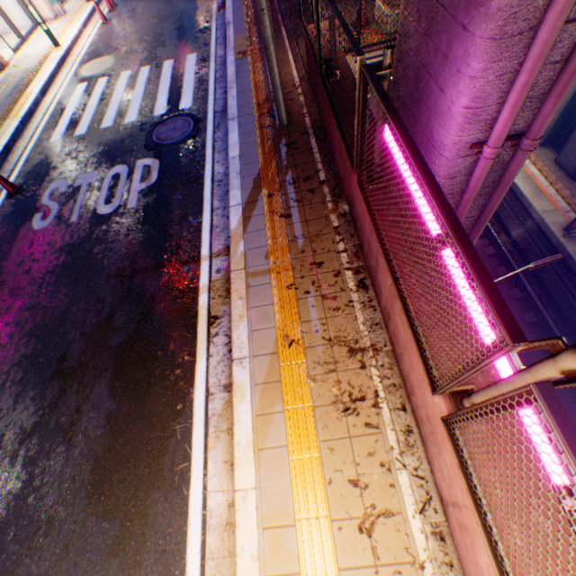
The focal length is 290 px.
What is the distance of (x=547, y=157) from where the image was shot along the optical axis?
1212 cm

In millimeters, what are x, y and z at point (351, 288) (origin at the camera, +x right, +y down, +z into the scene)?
(859, 6, 3898)

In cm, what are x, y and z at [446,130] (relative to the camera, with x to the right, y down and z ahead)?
(246, -244, 445)

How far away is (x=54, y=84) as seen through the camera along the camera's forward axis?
9.80 m

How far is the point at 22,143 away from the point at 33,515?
367 inches

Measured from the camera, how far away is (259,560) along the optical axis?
2678 millimetres

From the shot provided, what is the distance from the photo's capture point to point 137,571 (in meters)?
2.96

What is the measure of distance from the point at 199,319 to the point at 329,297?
1.97 m

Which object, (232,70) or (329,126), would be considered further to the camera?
(232,70)

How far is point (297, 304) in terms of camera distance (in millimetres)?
3912

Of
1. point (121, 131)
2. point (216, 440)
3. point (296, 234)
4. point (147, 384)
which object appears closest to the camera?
point (216, 440)

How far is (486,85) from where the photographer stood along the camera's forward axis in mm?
3756

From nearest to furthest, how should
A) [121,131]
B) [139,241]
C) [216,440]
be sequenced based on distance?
[216,440]
[139,241]
[121,131]

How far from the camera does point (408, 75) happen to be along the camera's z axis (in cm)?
530

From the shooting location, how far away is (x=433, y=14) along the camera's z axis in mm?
4172

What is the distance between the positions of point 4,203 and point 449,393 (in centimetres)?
950

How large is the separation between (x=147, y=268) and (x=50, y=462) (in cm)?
293

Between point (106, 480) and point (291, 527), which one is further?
point (106, 480)

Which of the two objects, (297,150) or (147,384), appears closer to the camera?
(147,384)

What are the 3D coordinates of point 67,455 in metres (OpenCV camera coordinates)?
(-2.80, 2.13, 3.65)

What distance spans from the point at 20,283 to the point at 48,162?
12.7 ft

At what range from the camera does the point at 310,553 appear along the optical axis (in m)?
2.63

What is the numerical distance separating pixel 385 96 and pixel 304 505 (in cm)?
362
